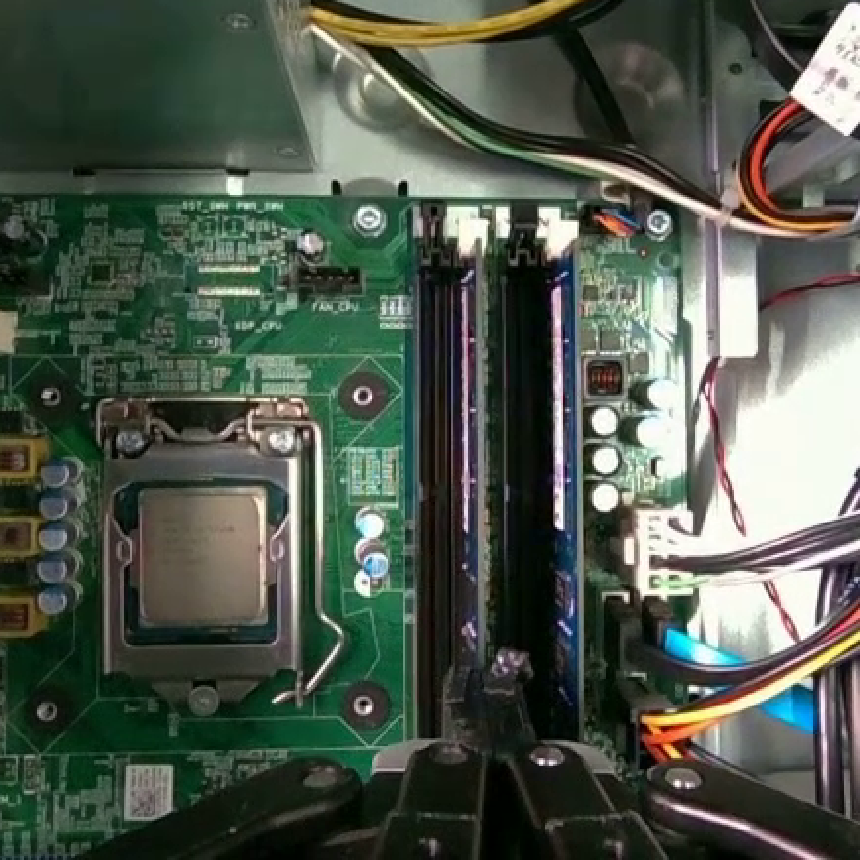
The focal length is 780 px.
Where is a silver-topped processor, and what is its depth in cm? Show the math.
Pixel: (201, 555)
Endpoints: (200, 487), (200, 626)
Apparent span = 626 - 487 = 139 px
Physical span ≈ 3.3 cm
Distance = focal length × physical span / apparent span = 780 × 3.3 / 139 = 18.5 cm
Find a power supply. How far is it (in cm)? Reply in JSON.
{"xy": [44, 34], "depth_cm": 13.0}
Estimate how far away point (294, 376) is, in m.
0.191
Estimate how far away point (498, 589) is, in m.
0.187
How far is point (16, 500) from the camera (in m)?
0.185
